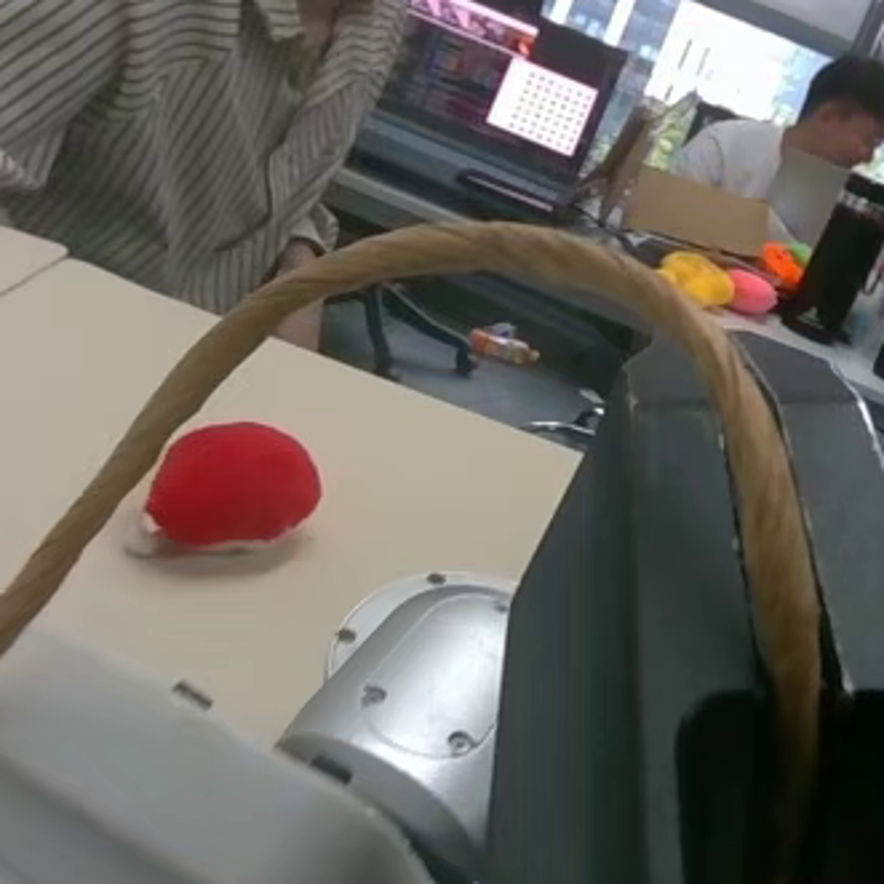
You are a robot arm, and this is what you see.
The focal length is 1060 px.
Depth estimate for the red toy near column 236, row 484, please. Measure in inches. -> about 17.0in
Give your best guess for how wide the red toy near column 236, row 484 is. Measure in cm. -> about 6.9cm
